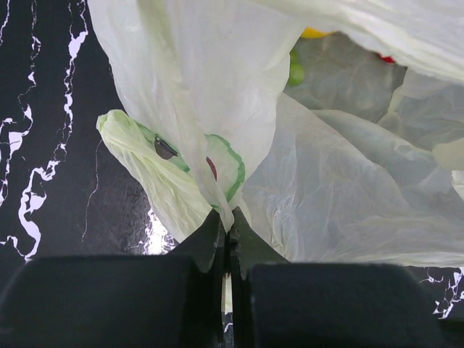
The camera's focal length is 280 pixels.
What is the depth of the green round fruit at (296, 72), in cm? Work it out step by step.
Actual size: about 2.1 cm
Edge pixels: (295, 85), (298, 63)
Apparent size = sqrt((298 - 295)^2 + (85 - 63)^2) = 22 px
Distance from the camera = focal length * actual size / apparent size = 280 * 2.1 / 22 = 26.7 cm
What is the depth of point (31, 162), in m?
0.27
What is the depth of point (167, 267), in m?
0.03
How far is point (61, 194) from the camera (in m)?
0.27
